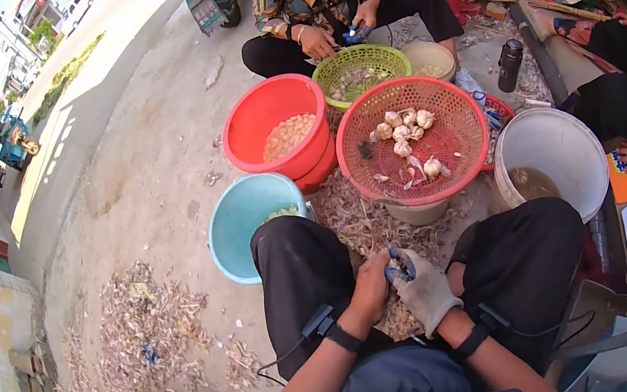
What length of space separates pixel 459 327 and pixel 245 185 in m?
0.716

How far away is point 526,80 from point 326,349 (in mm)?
1211

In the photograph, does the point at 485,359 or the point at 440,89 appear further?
the point at 440,89

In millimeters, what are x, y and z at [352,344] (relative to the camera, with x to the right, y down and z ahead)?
(55, 232, 416)

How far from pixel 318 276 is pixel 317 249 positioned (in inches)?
1.94

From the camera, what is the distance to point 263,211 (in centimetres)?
96.6

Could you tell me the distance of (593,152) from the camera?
45.9 centimetres

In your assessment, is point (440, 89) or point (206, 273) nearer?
point (440, 89)

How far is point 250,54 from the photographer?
911 millimetres

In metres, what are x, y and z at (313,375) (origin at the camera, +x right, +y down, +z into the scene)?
(-0.009, 0.263, 0.375)

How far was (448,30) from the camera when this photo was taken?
829 mm

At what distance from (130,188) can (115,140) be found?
66.3 centimetres

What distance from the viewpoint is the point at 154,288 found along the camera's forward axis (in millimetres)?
1249

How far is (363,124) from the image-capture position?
0.752 m

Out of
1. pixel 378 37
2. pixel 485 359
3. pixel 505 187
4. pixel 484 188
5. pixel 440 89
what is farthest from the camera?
pixel 378 37

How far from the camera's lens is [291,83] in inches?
38.43

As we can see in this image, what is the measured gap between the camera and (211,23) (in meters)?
1.579

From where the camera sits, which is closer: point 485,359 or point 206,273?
point 485,359

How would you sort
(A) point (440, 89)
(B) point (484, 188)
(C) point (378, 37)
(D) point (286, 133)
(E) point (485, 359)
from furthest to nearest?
(C) point (378, 37) → (D) point (286, 133) → (B) point (484, 188) → (A) point (440, 89) → (E) point (485, 359)

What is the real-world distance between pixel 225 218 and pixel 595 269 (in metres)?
1.108

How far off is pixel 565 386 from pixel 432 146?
2.229 ft

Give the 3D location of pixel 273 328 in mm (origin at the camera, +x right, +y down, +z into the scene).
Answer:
(-78, 235, 487)

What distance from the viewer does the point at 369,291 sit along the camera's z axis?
0.449 meters
